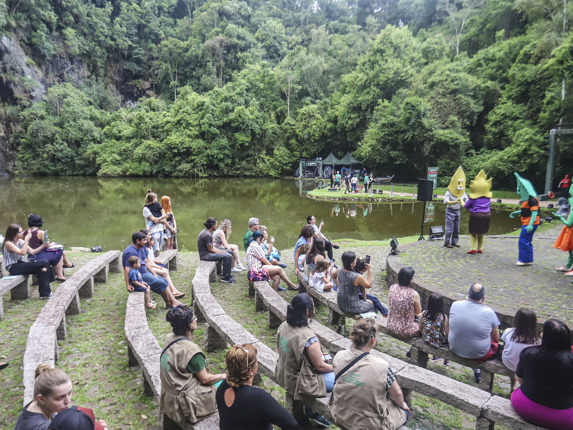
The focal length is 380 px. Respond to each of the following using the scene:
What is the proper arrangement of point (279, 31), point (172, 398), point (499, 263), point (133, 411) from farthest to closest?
point (279, 31) > point (499, 263) > point (133, 411) > point (172, 398)

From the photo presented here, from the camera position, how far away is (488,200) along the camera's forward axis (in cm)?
925

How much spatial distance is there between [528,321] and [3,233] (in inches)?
696

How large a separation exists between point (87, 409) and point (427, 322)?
3.65 meters

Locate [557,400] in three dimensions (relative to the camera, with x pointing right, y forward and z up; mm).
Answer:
(2131, 2954, -1466)

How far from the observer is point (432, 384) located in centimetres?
344

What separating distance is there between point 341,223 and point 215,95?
96.3ft

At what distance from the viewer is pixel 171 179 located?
37659 millimetres

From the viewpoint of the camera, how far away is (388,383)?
276cm

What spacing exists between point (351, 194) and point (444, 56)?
59.1 ft

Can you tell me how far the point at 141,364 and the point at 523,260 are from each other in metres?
8.21

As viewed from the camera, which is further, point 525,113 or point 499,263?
point 525,113

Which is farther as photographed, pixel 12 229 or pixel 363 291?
pixel 12 229

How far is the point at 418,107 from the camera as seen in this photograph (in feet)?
92.6

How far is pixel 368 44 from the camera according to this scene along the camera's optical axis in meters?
40.9

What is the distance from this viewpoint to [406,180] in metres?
32.6

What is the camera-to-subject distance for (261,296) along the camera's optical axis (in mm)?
6480

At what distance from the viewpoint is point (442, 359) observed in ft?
16.0

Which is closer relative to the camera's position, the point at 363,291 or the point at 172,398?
the point at 172,398

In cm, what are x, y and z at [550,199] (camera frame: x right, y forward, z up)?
(1384, 2030, 76)

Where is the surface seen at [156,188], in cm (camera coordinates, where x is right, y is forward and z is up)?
(-1030, 3039, 205)

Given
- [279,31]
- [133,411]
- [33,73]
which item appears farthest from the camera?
[279,31]

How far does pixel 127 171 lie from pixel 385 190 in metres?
25.7
